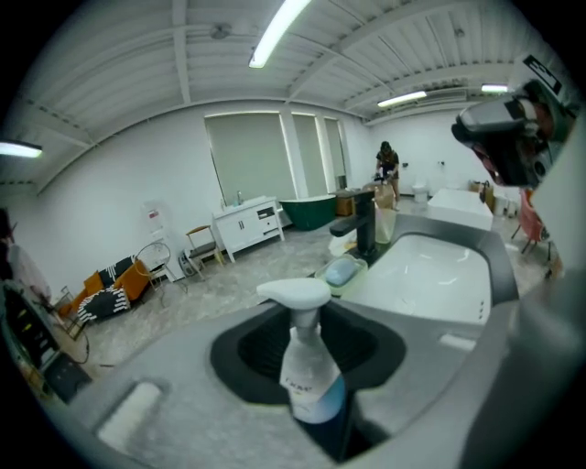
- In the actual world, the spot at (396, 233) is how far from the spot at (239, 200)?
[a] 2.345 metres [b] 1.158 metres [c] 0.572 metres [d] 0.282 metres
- a
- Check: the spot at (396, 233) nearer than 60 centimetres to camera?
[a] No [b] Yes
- b
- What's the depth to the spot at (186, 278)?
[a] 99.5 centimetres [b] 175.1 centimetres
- b
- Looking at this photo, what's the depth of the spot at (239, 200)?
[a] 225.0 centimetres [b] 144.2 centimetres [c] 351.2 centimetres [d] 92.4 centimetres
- a
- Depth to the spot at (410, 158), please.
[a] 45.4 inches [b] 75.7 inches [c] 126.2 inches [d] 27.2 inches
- c
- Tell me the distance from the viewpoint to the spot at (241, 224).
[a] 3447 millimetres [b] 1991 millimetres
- b
